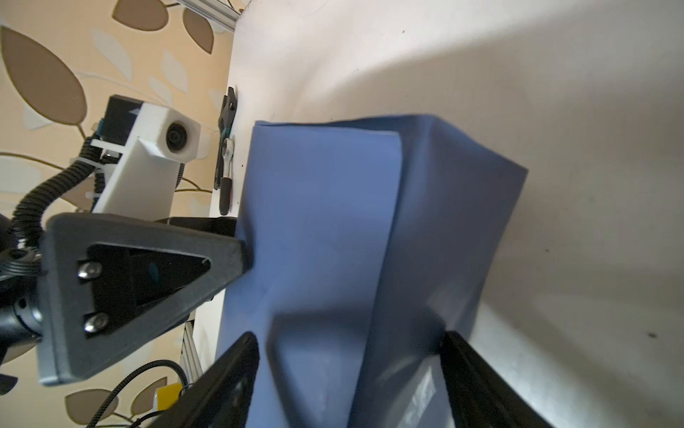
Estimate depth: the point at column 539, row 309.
100 mm.

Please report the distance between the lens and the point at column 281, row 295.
101 mm.

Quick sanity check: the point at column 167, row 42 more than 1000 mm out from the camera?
Nope.

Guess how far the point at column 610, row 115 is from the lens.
89 mm.

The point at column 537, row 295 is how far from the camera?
102 mm.

